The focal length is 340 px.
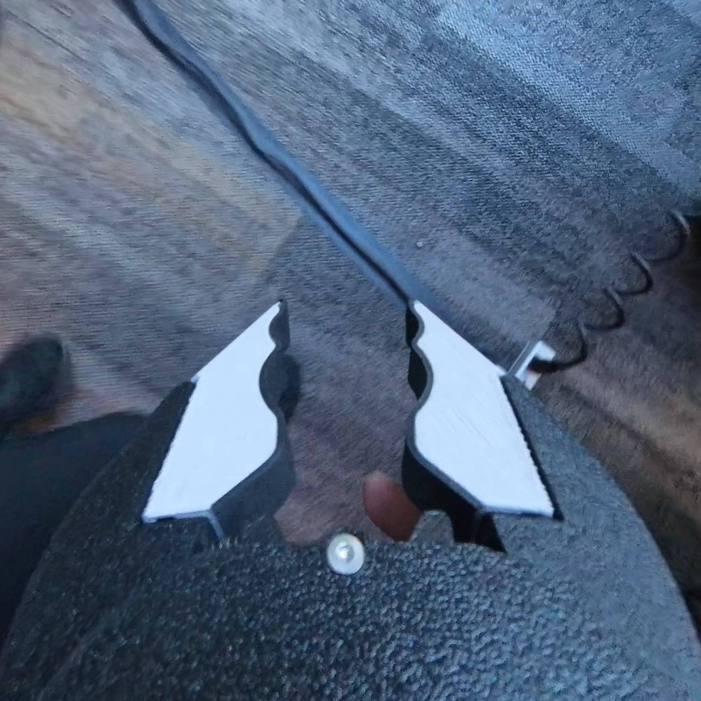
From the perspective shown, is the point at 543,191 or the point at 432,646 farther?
the point at 543,191

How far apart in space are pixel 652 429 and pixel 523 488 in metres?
0.789

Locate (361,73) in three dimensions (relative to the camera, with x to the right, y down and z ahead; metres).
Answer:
(0.022, -0.553, 0.648)

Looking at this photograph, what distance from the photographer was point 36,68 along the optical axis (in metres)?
0.620

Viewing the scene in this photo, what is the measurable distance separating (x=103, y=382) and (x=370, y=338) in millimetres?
495

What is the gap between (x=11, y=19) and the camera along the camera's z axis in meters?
0.620

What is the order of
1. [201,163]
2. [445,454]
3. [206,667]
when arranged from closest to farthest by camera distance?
1. [206,667]
2. [445,454]
3. [201,163]

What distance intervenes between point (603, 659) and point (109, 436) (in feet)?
1.313

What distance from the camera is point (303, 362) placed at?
627 mm

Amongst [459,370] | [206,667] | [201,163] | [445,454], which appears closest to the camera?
[206,667]

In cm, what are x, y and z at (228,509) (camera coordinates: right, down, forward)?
(-2.3, 3.0, 6.4)

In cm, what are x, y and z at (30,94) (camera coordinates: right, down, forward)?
(-61.0, -49.1, 61.9)

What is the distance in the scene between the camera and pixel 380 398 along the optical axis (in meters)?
0.630

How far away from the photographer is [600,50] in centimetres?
66.4

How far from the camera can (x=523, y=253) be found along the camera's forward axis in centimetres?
64.3

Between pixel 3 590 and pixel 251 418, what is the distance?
0.801 ft

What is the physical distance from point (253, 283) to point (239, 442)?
59.5 centimetres

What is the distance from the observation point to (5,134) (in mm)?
615

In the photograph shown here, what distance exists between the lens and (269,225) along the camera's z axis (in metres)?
0.634

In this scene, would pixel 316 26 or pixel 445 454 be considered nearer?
pixel 445 454

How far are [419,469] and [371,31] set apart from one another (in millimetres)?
884

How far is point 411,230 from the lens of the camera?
640 mm
